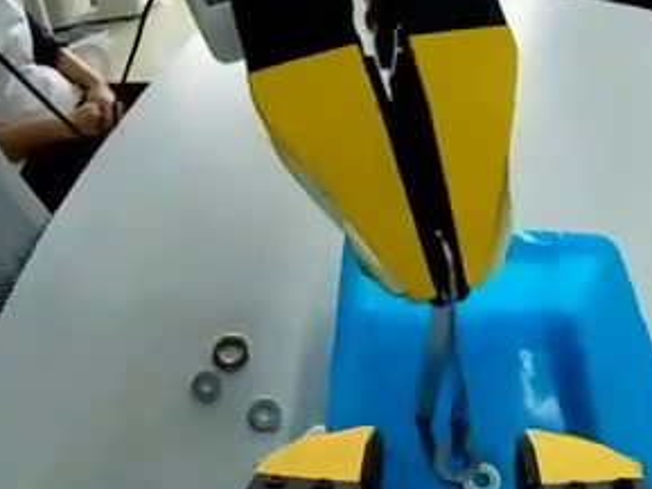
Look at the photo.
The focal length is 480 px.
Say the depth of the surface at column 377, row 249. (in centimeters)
approx. 7.8 cm

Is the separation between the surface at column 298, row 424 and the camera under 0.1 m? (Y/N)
N

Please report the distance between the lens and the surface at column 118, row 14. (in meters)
approx. 2.965 m

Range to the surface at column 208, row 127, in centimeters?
approx. 37.5 cm

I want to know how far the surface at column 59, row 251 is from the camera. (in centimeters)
approx. 29.1 cm

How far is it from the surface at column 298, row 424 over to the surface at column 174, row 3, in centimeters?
approx. 357.1 cm

